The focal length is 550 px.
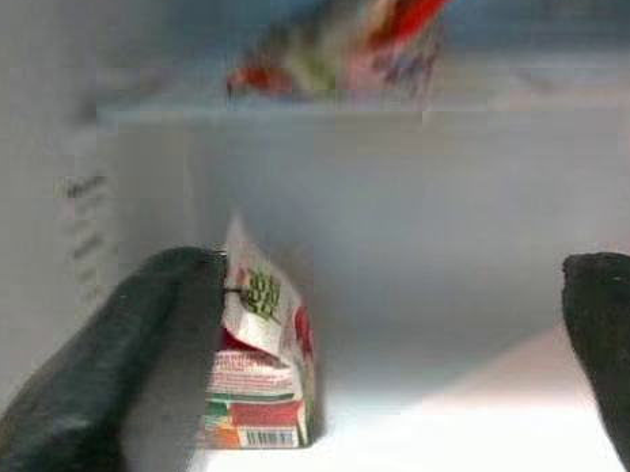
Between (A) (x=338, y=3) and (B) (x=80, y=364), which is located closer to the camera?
(B) (x=80, y=364)

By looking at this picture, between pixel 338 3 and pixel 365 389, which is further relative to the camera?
pixel 365 389

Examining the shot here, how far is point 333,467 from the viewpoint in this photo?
0.310 meters

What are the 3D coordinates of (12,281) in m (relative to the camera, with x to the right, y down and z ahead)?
(-0.112, 0.017, 0.213)

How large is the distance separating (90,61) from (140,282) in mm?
214

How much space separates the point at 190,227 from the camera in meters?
0.358

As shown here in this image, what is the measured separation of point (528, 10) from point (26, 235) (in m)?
0.419

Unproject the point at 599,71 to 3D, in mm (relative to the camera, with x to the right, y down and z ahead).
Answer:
(177, -103, 325)

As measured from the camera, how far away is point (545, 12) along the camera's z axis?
1.470 ft

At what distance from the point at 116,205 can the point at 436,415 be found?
0.726 ft

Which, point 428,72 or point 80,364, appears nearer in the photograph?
point 80,364

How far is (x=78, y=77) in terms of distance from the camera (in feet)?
0.815

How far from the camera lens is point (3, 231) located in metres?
0.207

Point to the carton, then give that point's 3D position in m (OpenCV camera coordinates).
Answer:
(258, 357), at (-0.028, 0.061, 0.282)

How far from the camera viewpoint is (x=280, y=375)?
0.946 feet

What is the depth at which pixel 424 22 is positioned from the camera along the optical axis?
0.222 metres

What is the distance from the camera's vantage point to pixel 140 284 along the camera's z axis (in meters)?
0.079

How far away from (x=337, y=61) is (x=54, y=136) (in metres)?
0.122
